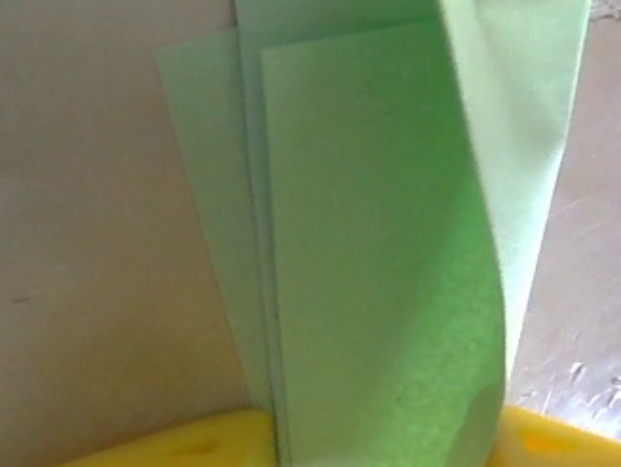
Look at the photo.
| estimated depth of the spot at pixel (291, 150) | 8 centimeters |
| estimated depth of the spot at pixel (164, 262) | 8 centimeters |
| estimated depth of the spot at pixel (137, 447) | 8 centimeters |
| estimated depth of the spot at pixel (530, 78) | 9 centimeters |
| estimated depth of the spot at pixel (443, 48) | 8 centimeters |
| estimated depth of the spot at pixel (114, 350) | 8 centimeters |
